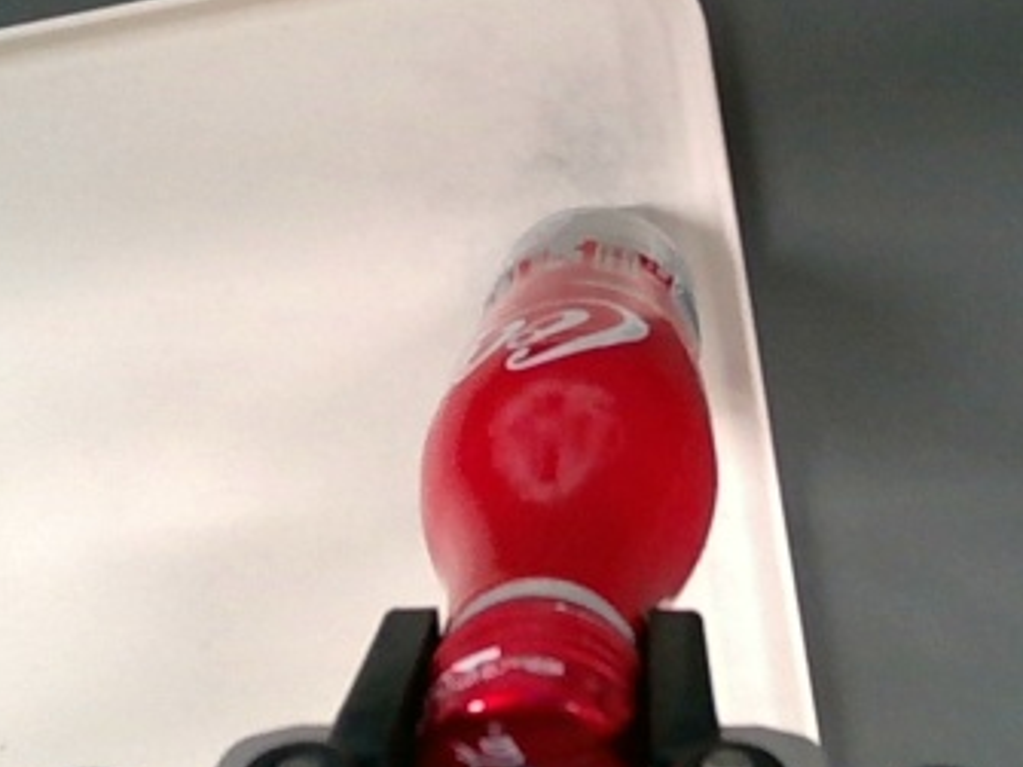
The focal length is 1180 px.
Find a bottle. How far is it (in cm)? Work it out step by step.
Position in the image: (572, 438)
Edge pixels: (430, 544), (705, 549)
Apparent size = sqrt((705 - 430)^2 + (549 - 544)^2) = 275 px
Actual size ≈ 4.3 cm
Depth = focal length * actual size / apparent size = 1180 * 4.3 / 275 = 18.5 cm
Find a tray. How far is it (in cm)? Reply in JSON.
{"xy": [71, 426], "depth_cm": 33.3}
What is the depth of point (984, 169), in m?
0.30
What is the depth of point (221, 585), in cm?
33.5
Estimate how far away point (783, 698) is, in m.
0.32
